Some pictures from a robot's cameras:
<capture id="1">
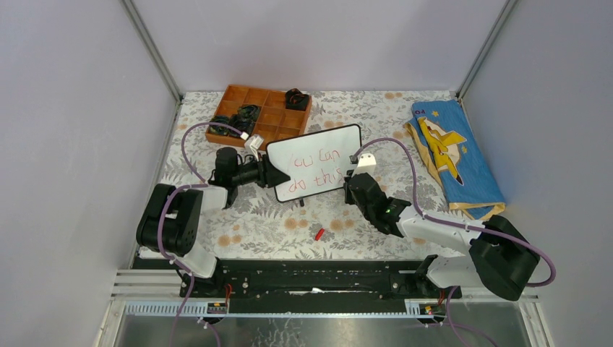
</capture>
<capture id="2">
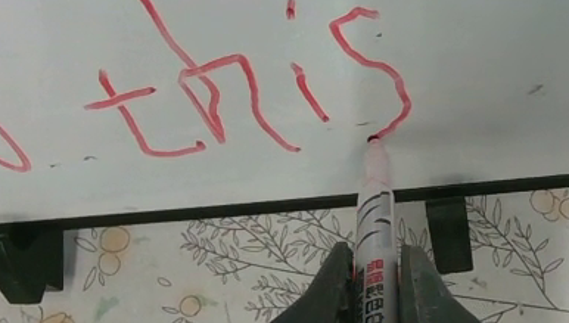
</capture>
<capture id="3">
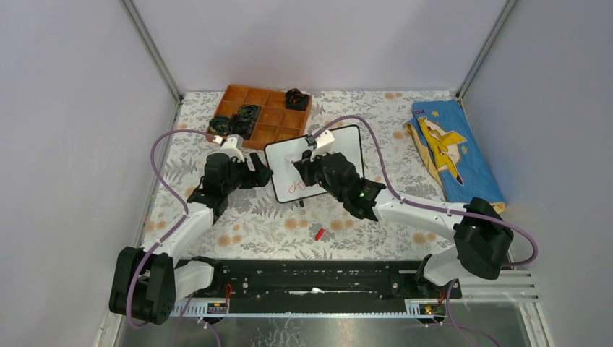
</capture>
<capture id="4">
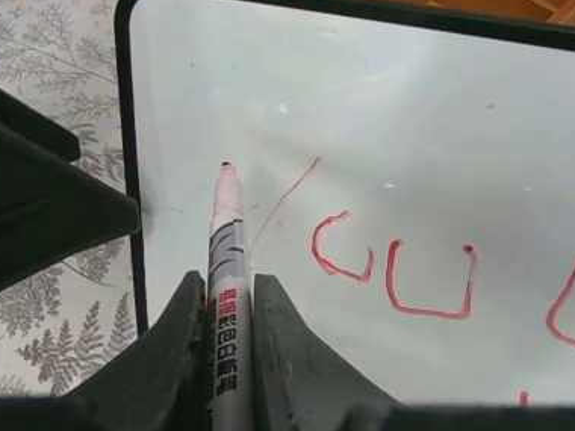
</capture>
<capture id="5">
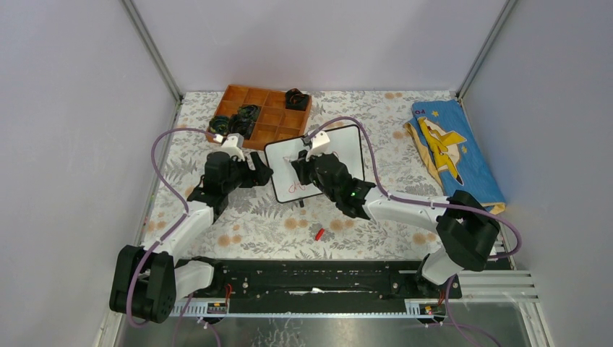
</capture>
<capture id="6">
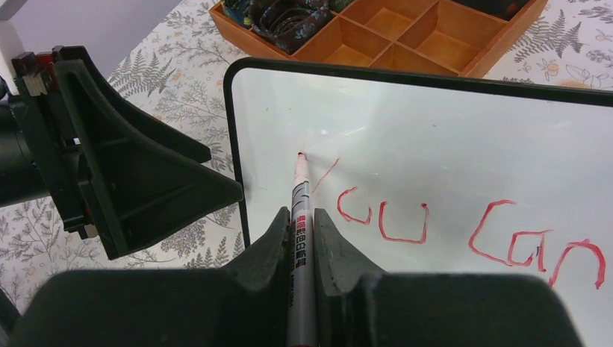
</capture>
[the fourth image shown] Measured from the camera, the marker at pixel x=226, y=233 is 6 inches away.
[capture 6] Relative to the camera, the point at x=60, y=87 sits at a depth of 5 inches.
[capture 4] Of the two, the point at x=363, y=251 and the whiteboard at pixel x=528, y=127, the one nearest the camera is the whiteboard at pixel x=528, y=127.
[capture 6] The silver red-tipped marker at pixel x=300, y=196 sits 6 inches from the camera.
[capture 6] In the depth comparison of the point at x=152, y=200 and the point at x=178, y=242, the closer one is the point at x=152, y=200.
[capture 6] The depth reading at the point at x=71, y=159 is 6 inches.
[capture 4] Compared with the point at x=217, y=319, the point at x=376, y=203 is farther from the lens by 4 inches.
